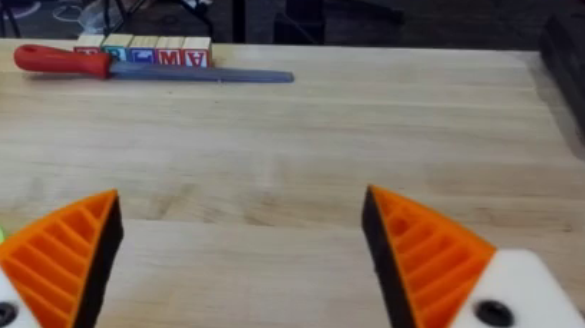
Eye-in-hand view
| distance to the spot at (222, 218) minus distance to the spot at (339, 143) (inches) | -3.4 |
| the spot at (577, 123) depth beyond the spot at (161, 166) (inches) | 3.5 |
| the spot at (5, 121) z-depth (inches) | 19.4 |
